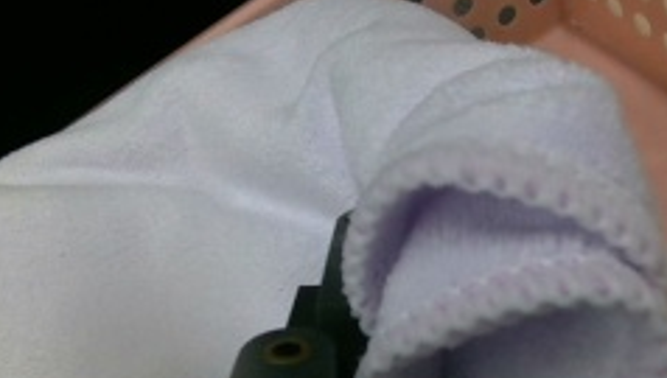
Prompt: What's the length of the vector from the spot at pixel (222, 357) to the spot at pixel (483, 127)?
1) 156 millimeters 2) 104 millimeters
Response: 2

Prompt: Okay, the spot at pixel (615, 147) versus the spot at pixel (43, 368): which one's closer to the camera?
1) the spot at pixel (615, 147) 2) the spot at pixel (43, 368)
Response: 1

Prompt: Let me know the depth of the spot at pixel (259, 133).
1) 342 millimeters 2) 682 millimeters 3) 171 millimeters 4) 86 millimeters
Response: 3

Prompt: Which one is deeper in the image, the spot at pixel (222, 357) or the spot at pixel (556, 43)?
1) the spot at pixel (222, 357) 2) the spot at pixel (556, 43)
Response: 2

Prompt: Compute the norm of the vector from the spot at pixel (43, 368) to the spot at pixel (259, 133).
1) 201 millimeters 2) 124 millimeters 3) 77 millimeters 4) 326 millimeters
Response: 3

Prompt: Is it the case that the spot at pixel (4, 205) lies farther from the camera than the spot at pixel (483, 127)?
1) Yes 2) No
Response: 1

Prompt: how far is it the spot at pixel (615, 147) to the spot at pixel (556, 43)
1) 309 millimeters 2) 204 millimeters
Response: 2

